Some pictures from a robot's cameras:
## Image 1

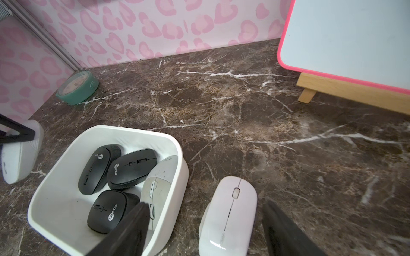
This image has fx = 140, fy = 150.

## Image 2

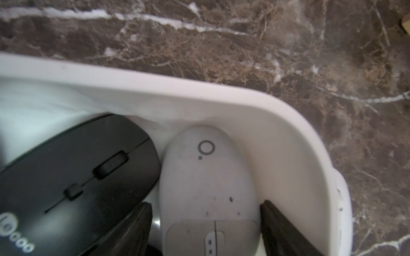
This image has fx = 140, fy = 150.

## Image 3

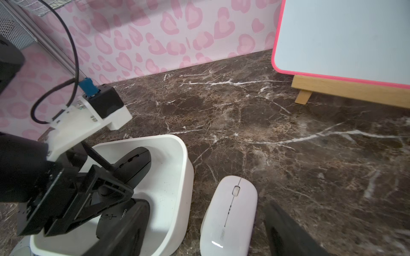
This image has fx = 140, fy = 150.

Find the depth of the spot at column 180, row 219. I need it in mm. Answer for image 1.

Around 221 millimeters.

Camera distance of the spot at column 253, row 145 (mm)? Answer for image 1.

Around 252 millimeters.

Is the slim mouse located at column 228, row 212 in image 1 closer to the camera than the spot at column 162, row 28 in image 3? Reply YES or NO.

YES.

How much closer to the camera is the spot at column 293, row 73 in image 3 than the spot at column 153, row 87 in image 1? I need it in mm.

169 millimeters.

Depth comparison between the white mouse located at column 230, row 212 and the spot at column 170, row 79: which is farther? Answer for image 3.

The spot at column 170, row 79.

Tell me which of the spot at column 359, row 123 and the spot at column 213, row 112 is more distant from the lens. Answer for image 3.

The spot at column 213, row 112.

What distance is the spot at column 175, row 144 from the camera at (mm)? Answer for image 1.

Around 214 millimeters.

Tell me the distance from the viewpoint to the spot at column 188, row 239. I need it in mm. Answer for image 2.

Around 72 millimeters.

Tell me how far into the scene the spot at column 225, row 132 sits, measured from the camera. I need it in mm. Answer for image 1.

Around 281 millimeters.

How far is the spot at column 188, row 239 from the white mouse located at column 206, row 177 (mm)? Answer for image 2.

Around 30 millimeters.

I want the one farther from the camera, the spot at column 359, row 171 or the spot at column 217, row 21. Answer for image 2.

The spot at column 359, row 171.

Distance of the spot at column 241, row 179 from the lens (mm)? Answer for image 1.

Around 206 millimeters.

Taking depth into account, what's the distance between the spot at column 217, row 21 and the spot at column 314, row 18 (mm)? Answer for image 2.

Around 99 millimeters.

